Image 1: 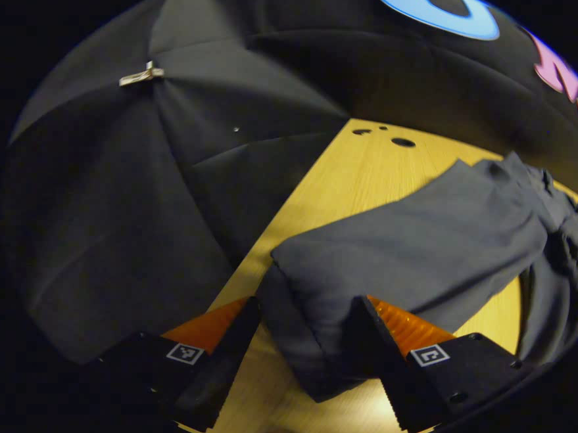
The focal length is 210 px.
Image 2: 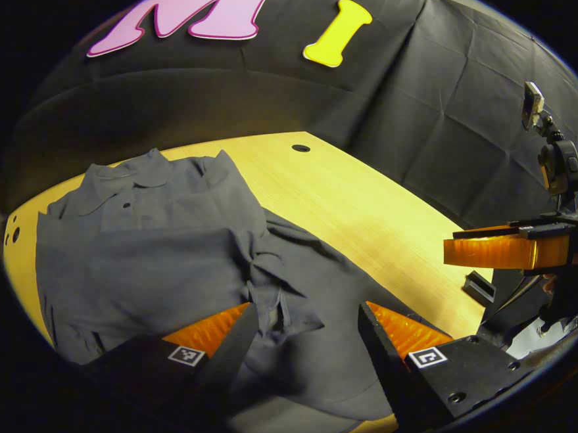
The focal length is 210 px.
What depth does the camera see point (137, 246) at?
Approximately 17.6 centimetres.
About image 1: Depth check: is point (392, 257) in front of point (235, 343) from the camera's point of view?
No.
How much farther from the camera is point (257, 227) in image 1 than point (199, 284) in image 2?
40.6 centimetres.
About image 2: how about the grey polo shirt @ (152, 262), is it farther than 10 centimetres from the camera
Yes.
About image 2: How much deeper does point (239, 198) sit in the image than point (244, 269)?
Approximately 8.6 centimetres.
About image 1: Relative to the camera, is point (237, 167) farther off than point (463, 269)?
Yes.
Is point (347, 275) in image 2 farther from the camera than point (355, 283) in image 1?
Yes.
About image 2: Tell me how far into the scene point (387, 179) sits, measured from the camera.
Approximately 50.4 centimetres.
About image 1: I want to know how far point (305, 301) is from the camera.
Approximately 13.6 centimetres.
